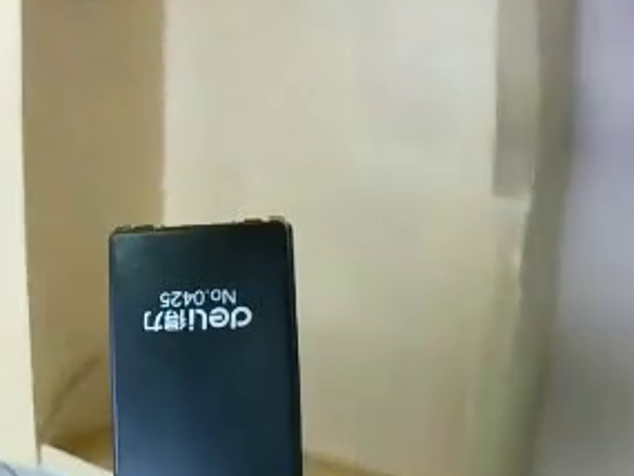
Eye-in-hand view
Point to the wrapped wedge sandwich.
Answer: I can't see the wrapped wedge sandwich here.
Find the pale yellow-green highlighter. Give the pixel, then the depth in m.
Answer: I can't find the pale yellow-green highlighter in this picture.
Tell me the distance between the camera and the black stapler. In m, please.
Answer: Its depth is about 0.109 m.
